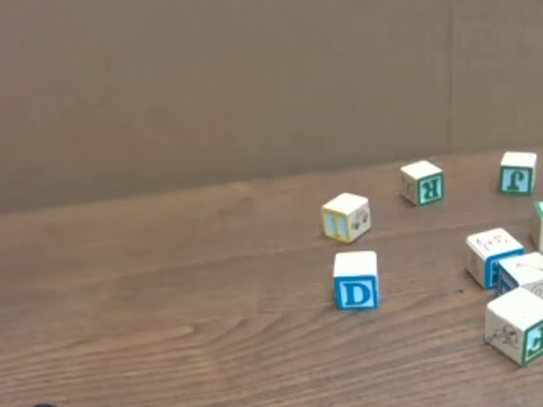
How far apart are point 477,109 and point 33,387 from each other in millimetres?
499

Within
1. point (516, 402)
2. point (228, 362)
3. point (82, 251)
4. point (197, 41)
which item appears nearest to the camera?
point (516, 402)

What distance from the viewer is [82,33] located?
0.601 m

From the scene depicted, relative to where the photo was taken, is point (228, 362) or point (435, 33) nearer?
point (228, 362)

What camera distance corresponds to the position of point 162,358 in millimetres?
379

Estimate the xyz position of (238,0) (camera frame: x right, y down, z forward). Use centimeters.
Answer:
(-3.0, -20.1, 57.2)

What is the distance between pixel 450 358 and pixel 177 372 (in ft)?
0.579

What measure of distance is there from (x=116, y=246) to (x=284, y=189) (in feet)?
0.589

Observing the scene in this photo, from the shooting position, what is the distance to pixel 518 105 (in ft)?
1.941

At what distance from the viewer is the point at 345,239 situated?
1.559ft

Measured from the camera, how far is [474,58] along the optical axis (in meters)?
0.574

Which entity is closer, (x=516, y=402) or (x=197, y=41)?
(x=516, y=402)

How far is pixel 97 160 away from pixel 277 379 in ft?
1.349

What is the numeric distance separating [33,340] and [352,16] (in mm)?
415

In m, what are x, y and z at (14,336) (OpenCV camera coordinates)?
(-0.193, 0.102, 0.437)

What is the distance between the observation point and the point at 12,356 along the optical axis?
1.353ft

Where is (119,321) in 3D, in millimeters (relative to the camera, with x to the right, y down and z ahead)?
(-114, 90, 429)

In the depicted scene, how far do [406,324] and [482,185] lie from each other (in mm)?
230

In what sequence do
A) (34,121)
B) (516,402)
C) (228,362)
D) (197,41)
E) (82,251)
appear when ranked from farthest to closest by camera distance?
(34,121) → (197,41) → (82,251) → (228,362) → (516,402)

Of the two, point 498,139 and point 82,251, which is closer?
point 82,251

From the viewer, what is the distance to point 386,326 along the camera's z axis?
1.197ft

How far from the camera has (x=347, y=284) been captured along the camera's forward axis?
0.382 m

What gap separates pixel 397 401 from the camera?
0.303 metres
